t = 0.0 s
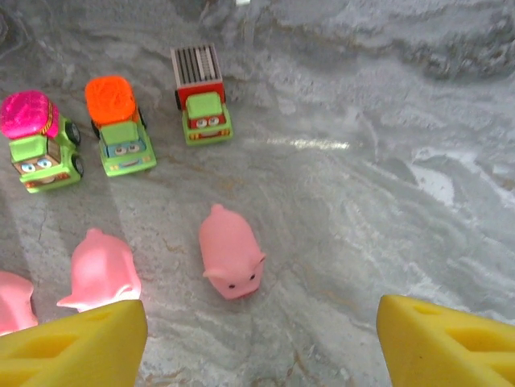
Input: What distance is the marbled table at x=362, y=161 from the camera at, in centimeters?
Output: 20.7 centimeters
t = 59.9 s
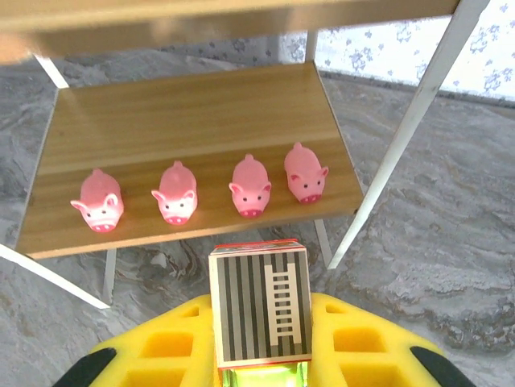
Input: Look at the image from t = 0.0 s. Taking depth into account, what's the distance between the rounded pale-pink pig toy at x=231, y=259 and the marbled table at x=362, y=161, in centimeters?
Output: 11.0 centimeters
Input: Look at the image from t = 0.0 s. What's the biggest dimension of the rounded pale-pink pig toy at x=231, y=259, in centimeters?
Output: 4.5 centimeters
